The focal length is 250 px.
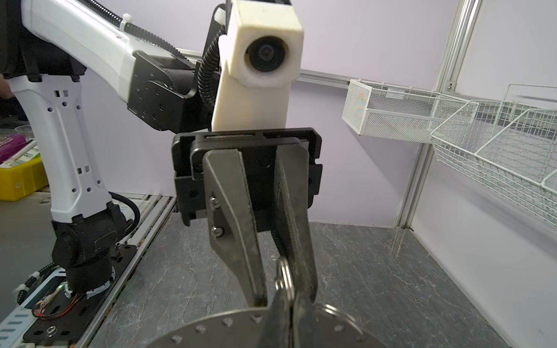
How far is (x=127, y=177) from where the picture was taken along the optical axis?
764 mm

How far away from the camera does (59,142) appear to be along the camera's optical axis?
1.152 feet

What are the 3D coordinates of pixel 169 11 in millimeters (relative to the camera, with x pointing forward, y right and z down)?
(612, -266, -373)

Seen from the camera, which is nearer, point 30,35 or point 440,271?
point 30,35

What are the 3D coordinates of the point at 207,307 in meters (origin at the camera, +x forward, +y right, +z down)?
(0.466, -0.125, 0.222)

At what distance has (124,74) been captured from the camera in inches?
8.93

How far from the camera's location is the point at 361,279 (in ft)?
1.865

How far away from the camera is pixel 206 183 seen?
149 millimetres

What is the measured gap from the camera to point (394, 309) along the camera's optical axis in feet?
1.657

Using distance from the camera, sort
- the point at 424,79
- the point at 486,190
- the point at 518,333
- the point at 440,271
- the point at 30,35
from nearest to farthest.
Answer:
the point at 30,35 → the point at 518,333 → the point at 486,190 → the point at 440,271 → the point at 424,79

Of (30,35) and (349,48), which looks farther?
(349,48)

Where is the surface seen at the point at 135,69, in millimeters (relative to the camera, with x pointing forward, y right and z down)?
(221, -125, -86)

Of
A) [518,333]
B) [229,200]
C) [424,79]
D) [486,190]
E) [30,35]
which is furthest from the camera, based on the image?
[424,79]

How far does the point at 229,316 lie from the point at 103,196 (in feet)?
1.369

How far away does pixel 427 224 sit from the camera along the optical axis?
725 mm

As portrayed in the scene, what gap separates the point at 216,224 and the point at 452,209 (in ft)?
2.298

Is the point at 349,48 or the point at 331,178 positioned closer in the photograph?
the point at 349,48

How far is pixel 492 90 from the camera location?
1.796ft

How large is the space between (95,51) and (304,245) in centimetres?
26.2

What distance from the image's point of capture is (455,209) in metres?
0.636

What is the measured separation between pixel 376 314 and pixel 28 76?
2.078 feet

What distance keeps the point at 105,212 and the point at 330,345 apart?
449 mm

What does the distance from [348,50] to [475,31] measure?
1.045 ft
